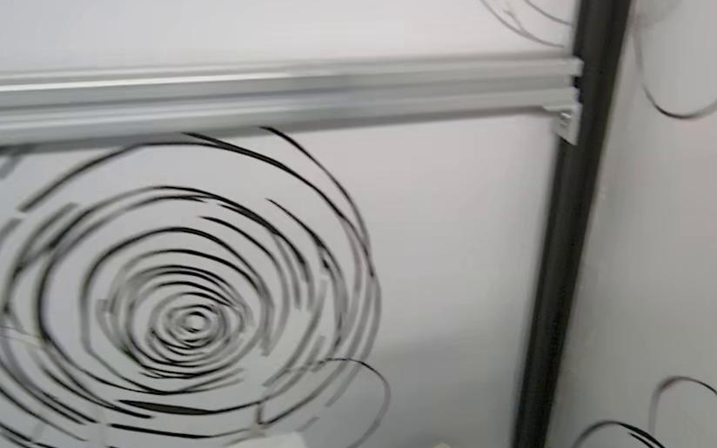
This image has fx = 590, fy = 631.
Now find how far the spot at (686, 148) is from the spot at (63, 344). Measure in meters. 0.466 meters
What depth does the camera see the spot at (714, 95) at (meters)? 0.332 meters
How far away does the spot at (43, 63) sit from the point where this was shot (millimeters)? 385 millimeters
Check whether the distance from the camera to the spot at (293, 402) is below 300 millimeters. no
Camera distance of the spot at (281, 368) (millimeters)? 528 millimeters
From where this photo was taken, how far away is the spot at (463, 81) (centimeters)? 40.4 centimeters
